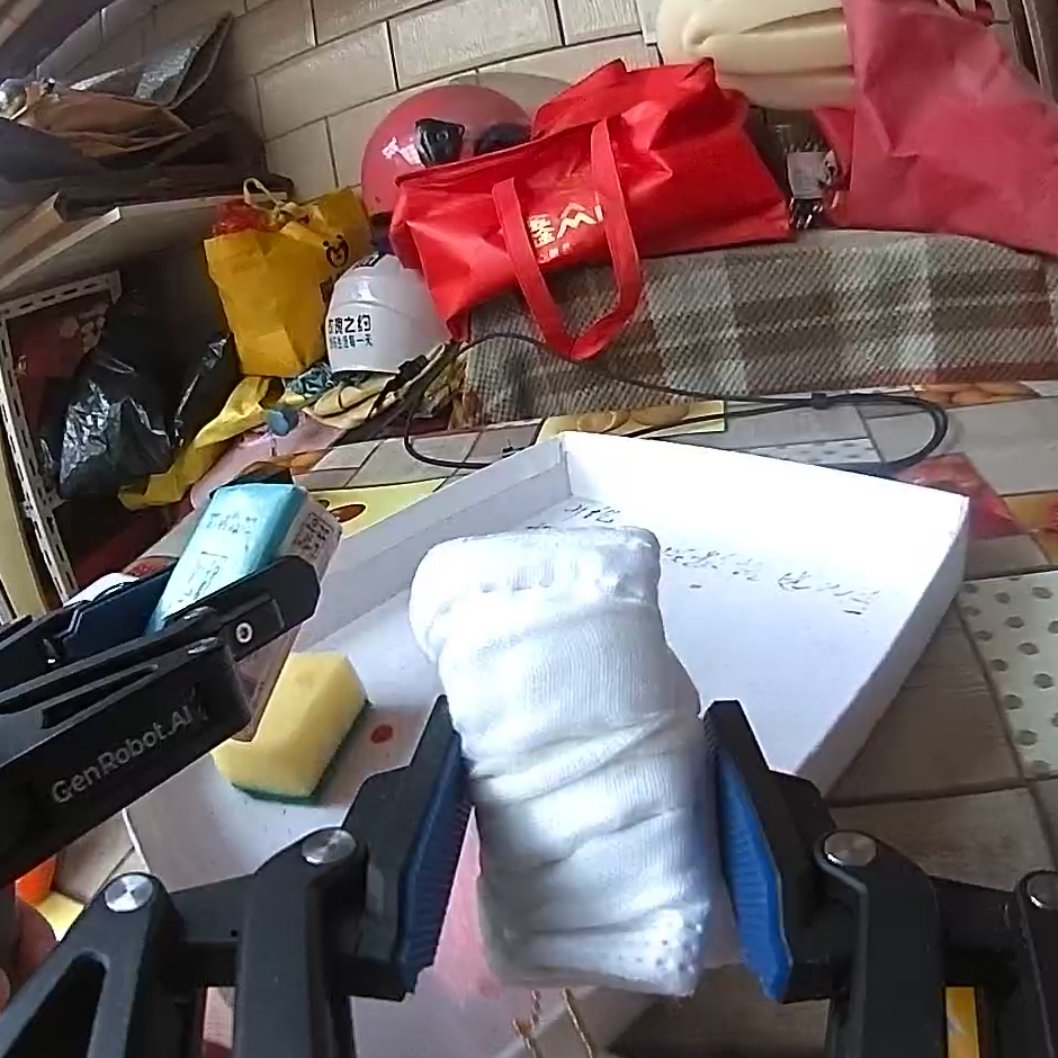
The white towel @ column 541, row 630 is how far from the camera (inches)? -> about 4.1 inches
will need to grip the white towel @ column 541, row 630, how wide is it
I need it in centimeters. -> about 3.6 centimeters
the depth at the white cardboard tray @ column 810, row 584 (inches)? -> about 11.5 inches
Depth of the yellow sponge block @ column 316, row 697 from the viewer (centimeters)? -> about 23.4 centimeters
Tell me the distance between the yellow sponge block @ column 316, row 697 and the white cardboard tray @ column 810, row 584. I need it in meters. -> about 0.207 meters
